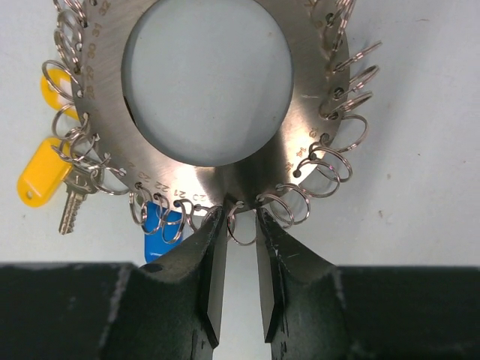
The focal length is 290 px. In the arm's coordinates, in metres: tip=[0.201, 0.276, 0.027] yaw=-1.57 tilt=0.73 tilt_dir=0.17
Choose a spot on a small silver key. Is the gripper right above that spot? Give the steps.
Small silver key: pixel (79, 183)
Spot straight below the gripper: (244, 209)
Gap right in the image ~ -0.099 m
Gap up in the image ~ 0.012 m
Image right, in the arm's axes = (cos(yaw), sin(yaw)) = (cos(-1.57), sin(-1.57)) = (0.001, -1.000)
Image up, in the arm's axes = (-sin(yaw), cos(yaw)) = (1.000, 0.001)
Move = gap right * image right + gap up * image up = -0.099 * (0.001, -1.000) + 0.012 * (1.000, 0.001) = (0.012, 0.099) m
Goal = tip + move = (0.201, 0.276) + (0.012, 0.099) = (0.213, 0.375) m
Distance to move = sqrt(0.012**2 + 0.099**2) = 0.100 m
Lined up (within 0.02 m)? 0.100 >= 0.02, so no
